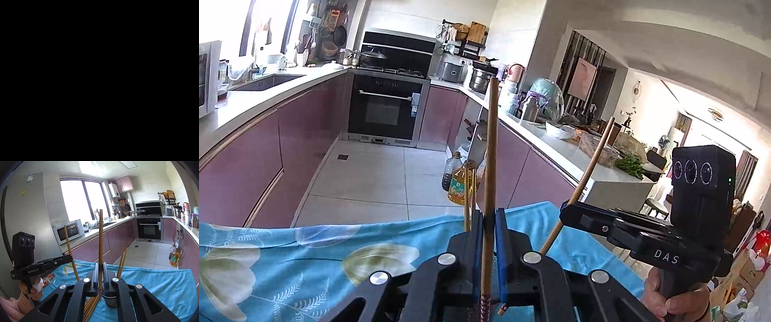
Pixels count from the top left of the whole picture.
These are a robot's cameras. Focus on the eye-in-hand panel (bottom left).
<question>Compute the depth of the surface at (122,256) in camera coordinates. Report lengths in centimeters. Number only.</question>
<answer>24.1</answer>
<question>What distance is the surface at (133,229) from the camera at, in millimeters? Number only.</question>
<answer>2128</answer>
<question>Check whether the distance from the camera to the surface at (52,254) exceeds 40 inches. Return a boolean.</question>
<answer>False</answer>
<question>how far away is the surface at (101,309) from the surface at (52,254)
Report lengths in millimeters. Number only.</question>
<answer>602</answer>
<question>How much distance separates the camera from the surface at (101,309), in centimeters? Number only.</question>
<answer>22.1</answer>
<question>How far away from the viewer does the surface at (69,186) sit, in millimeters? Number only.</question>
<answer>1243</answer>
